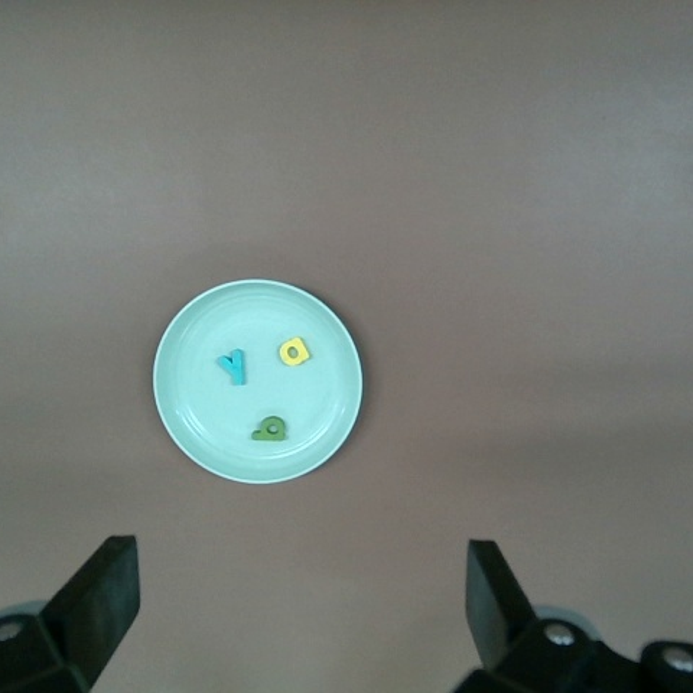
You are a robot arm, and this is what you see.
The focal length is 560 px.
Query: Measure the width of the blue plate from the image. Report lengths in cm.
Result: About 20 cm
